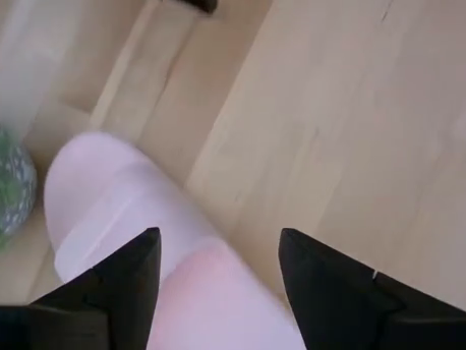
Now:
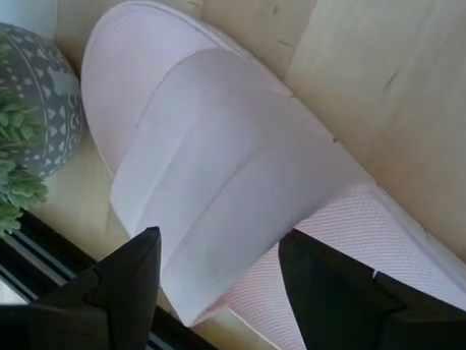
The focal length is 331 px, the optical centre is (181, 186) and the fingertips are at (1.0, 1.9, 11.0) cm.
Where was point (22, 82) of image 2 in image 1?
[4, 166]
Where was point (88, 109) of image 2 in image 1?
[46, 195]
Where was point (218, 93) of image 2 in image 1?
[147, 186]
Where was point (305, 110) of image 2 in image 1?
[194, 205]
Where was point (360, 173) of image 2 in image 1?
[222, 237]
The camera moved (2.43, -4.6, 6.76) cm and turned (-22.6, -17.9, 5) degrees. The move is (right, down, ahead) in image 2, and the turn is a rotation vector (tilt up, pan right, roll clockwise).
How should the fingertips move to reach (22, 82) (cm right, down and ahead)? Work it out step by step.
Match in image 1: (4, 166)
Lens distortion: small
Without the rotation = (4, 166) rotated by (22.6, 17.9, -5) degrees = (105, 46)
Parallax in x = 105 - 22 = 83 px
Pixels from centre = 105 - 181 = -76 px
Depth = (focal length * move right - pixels from centre * move ahead) / parallax = (331 * 2.43 - (-76) * 6.76) / 83 = (804.33 - (-513.76)) / 83 = 1318.09 / 83 = 15.9 cm
Right of the camera = (x - centre x) * depth / focal length = (22 - 181) * 15.9 / 331 = -7.6 cm
Down from the camera = (y - centre y) * depth / focal length = (82 - 186) * 15.9 / 331 = -5.0 cm
From the fingertips = (right, down, depth) - fingertips = (-7.6, -5.0, 15.9) - (1.0, 1.9, 11.0) = (-8.6, -6.9, 4.9) cm
If I closed now, would that point be between the fingertips? no
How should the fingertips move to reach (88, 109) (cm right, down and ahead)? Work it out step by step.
Match in image 1: (46, 195)
Lens distortion: small
Without the rotation = (46, 195) rotated by (22.6, 17.9, -5) degrees = (148, 70)
Parallax in x = 148 - 88 = 60 px
Pixels from centre = 148 - 181 = -33 px
Depth = (focal length * move right - pixels from centre * move ahead) / parallax = (331 * 2.43 - (-33) * 6.76) / 60 = (804.33 - (-223.08)) / 60 = 1027.41 / 60 = 17.1 cm
Right of the camera = (x - centre x) * depth / focal length = (88 - 181) * 17.1 / 331 = -4.8 cm
Down from the camera = (y - centre y) * depth / focal length = (109 - 186) * 17.1 / 331 = -4.0 cm
From the fingertips = (right, down, depth) - fingertips = (-4.8, -4.0, 17.1) - (1.0, 1.9, 11.0) = (-5.8, -5.9, 6.1) cm
If I closed now, would that point be between the fingertips? no
